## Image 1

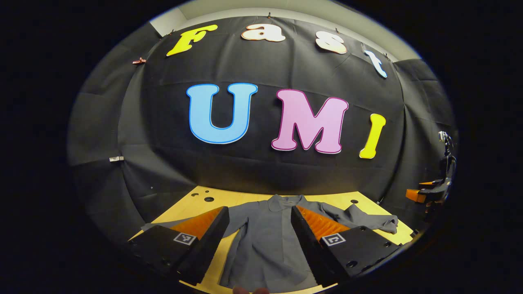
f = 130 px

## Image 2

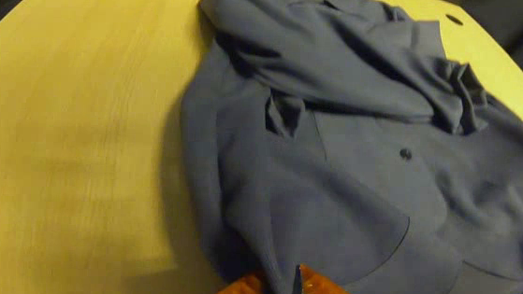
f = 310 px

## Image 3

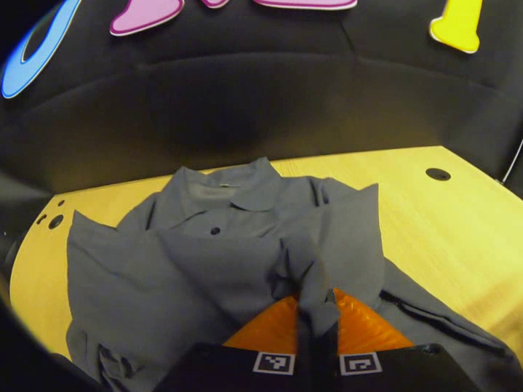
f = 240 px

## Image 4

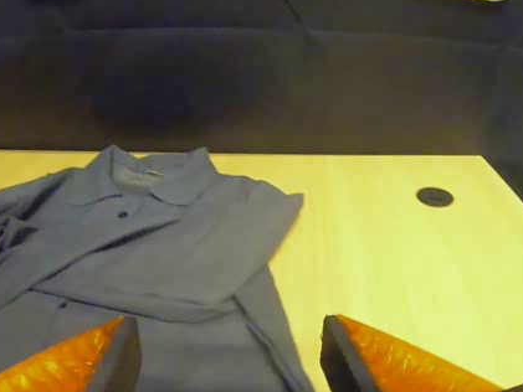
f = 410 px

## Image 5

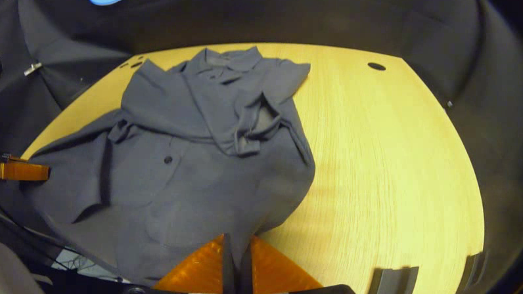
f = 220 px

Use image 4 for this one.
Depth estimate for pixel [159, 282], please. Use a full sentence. Judging by eye, pixel [159, 282] is 36.9 cm from the camera.
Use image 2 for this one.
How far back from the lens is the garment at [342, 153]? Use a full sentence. In camera coordinates, the garment at [342, 153] has a depth of 27.3 cm.
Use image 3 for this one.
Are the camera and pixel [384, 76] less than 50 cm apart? Yes.
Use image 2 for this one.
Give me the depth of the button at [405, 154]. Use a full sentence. The button at [405, 154] lies at roughly 29.1 cm from the camera.
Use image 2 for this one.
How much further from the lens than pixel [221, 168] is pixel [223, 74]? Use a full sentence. Pixel [223, 74] is farther from the camera than pixel [221, 168] by 7.1 cm.
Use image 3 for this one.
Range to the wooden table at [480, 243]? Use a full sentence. The wooden table at [480, 243] appears at a camera distance of 20.5 cm.
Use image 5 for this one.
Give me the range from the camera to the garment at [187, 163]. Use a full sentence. Relative to the camera, the garment at [187, 163] sits at a depth of 28.3 cm.
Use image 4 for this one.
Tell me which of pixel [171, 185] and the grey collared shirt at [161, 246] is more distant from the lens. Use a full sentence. Ranking pixel [171, 185] and the grey collared shirt at [161, 246] by depth, the farther comes out as pixel [171, 185].
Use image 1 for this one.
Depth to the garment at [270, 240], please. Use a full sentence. Along the camera's viewing axis, the garment at [270, 240] is 34.4 cm out.
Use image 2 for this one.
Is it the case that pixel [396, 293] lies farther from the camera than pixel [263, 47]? No.
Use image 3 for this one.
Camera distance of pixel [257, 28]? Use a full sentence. Judging by eye, pixel [257, 28] is 25.5 cm from the camera.
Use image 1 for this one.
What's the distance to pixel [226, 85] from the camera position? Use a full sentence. Relative to the camera, pixel [226, 85] sits at a depth of 51.6 cm.
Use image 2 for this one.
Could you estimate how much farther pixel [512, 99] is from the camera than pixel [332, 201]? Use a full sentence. The front-to-back separation from pixel [332, 201] back to pixel [512, 99] is 21.7 cm.
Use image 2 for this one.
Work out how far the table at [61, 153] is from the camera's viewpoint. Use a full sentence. The distance from the camera to the table at [61, 153] is 24.8 cm.
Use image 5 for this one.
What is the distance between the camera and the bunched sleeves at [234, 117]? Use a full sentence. The bunched sleeves at [234, 117] have a depth from the camera of 31.5 cm.
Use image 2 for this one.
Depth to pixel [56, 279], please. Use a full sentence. From the lens, pixel [56, 279] is about 18.0 cm away.
